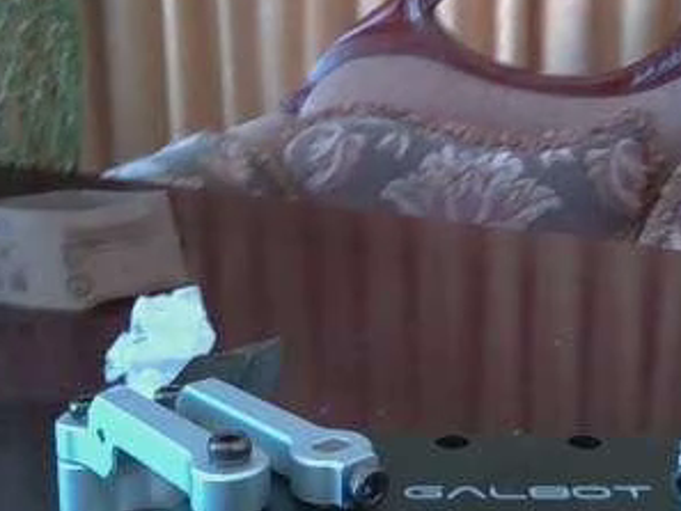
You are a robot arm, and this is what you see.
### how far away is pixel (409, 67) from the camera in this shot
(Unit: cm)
179.2 centimeters

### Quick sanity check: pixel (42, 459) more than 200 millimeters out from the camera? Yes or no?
yes

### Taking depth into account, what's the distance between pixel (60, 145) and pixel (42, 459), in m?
1.975 meters

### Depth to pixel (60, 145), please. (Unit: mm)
2236 millimeters

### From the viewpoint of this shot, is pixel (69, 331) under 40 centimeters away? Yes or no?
no

